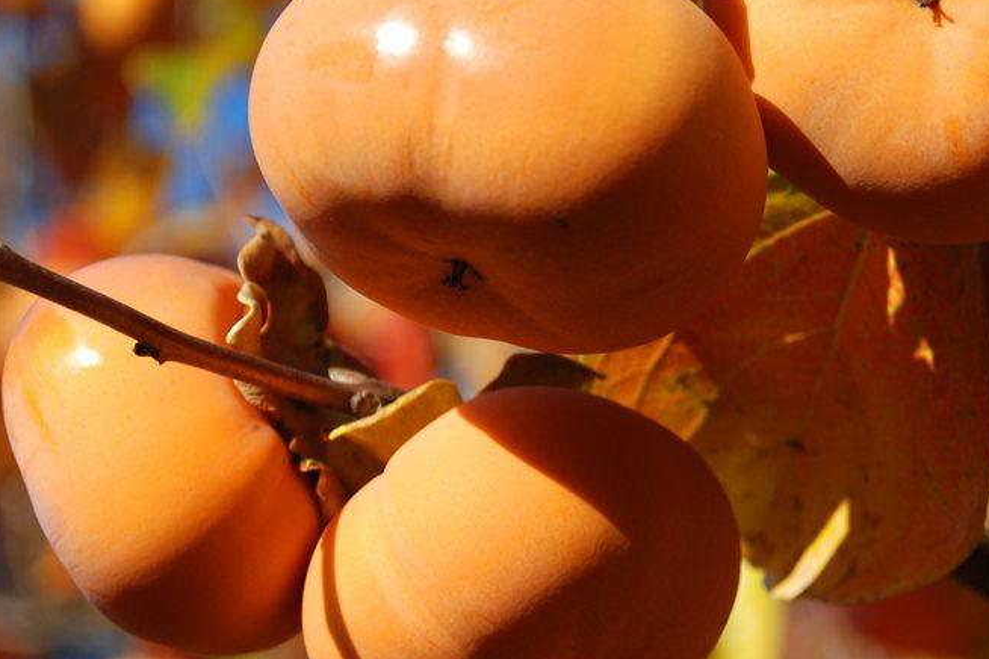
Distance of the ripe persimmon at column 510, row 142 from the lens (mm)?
305 mm

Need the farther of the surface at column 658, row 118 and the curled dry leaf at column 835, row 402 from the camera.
The curled dry leaf at column 835, row 402

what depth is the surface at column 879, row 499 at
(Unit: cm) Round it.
40 cm

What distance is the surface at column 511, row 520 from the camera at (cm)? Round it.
33 cm

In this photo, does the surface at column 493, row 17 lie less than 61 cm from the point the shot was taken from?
Yes

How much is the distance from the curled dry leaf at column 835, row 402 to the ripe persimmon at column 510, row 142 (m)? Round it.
0.11 m

